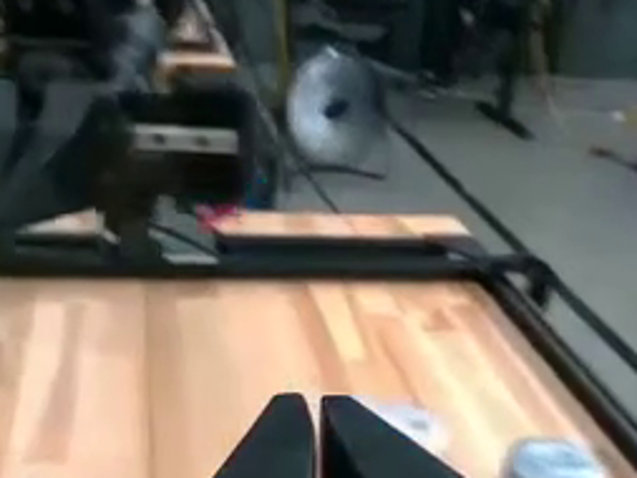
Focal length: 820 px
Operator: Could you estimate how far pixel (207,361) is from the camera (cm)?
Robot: 67.6
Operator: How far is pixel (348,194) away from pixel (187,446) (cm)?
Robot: 292.5
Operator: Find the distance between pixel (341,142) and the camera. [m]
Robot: 3.552
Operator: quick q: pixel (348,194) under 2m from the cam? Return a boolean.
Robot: False
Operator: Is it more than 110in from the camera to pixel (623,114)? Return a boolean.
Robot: True
